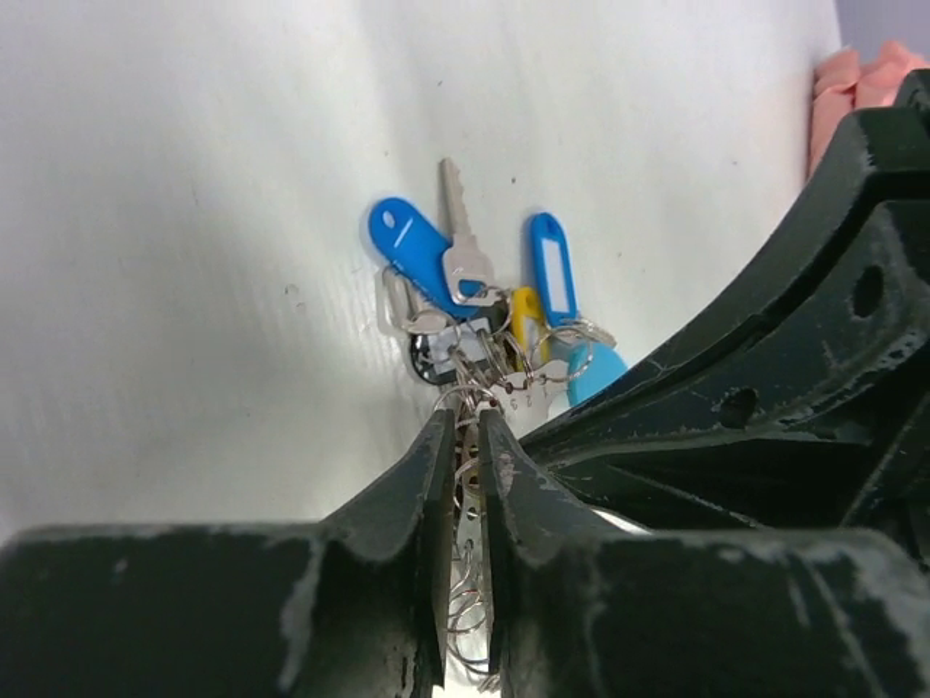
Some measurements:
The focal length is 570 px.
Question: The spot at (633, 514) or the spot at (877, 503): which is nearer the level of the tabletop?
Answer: spot at (633, 514)

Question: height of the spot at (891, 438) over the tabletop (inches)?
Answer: 4.9

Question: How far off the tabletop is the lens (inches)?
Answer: 5.8

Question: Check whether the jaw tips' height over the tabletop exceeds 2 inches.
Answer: Nope

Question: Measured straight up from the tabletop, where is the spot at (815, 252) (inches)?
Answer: 4.6

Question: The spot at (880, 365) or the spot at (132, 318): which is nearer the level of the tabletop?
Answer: spot at (132, 318)

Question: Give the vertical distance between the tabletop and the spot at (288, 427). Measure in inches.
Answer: 0.0

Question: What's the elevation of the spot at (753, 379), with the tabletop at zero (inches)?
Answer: 4.1

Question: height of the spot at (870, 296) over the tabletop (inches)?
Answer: 5.0

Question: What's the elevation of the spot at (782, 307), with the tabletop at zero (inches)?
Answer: 4.3

